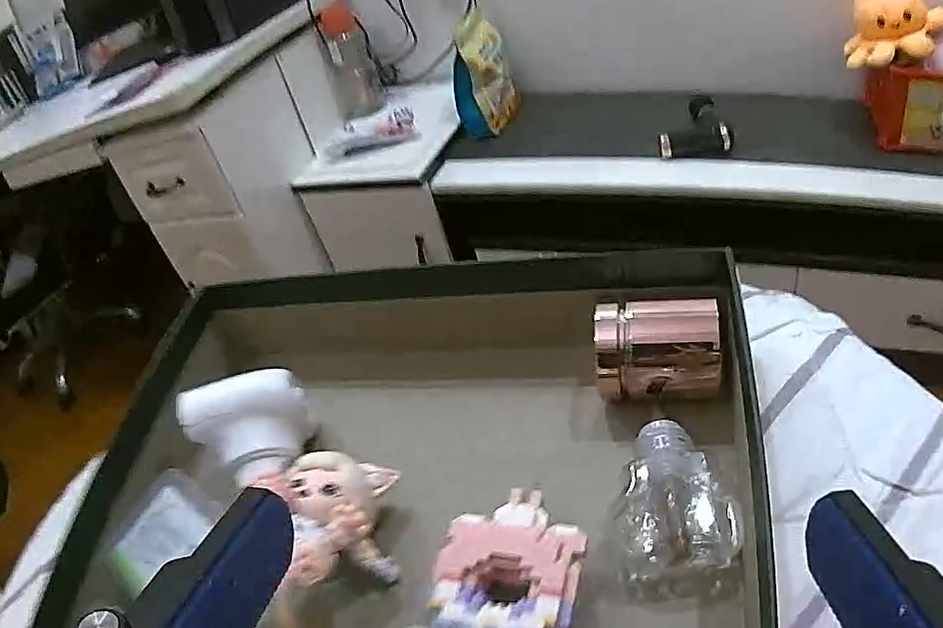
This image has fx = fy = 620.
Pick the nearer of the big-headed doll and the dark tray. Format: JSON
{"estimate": "dark tray"}
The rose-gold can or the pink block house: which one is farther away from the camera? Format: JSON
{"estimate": "rose-gold can"}
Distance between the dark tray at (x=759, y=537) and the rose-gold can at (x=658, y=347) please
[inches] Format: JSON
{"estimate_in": 3.8}
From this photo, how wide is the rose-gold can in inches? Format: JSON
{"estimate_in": 2.1}
